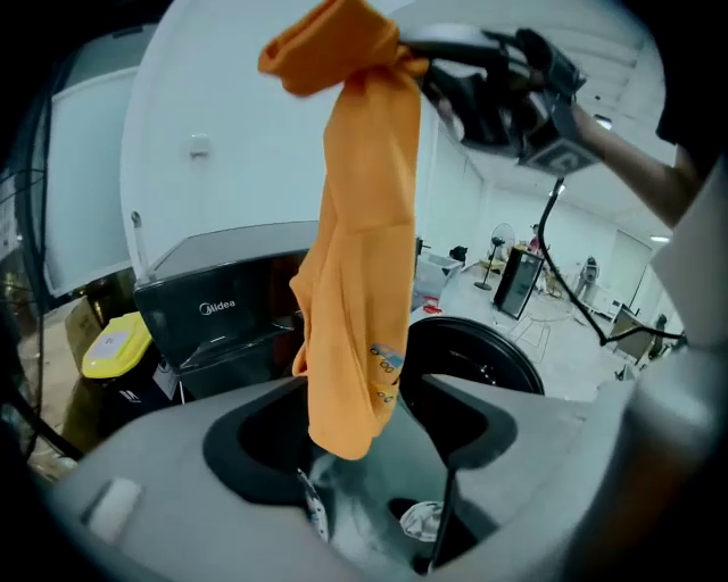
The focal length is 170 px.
Prompt: Is the separation between point x=292, y=318 and the camera under 20 centimetres? Answer in JSON.
Response: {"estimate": false}

Prompt: How far back from the lens is point x=457, y=152? (Unit: centimeters) Answer in JSON.
Response: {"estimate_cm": 214.1}

Prompt: For point x=291, y=184 and point x=502, y=290, whose distance to the camera is larger? Answer in JSON.
Response: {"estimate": "point x=502, y=290"}

Prompt: From the camera, how far is point x=304, y=184? (Unit: centimeters) Answer in JSON.
Response: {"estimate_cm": 82.6}

